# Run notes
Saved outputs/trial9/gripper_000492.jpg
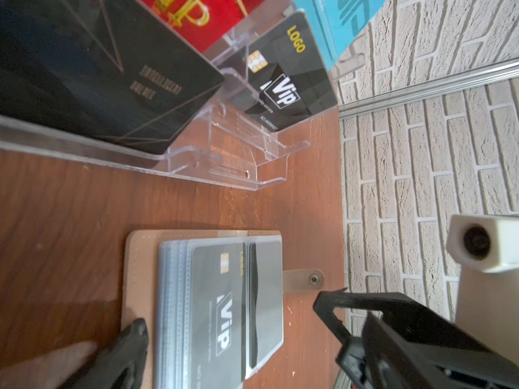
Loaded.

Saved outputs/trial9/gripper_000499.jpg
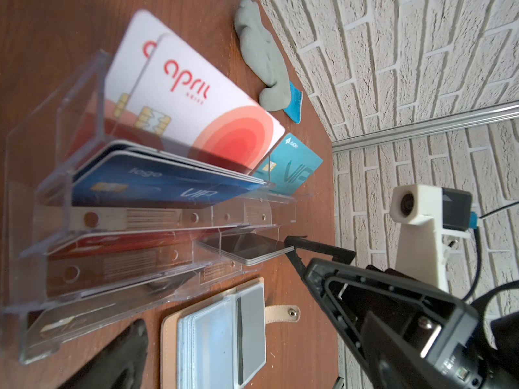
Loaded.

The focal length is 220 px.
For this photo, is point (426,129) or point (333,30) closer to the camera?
Point (333,30).
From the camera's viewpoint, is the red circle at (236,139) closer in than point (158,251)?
Yes.
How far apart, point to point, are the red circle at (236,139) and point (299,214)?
14.5 inches.
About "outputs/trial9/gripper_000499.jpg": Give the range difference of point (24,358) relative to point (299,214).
-14.9 inches.
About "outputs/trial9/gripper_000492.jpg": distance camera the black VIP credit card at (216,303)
5.0 inches.
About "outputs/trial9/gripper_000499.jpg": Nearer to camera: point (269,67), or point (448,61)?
Point (269,67).
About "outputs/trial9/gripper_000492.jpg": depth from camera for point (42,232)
2.8 inches.
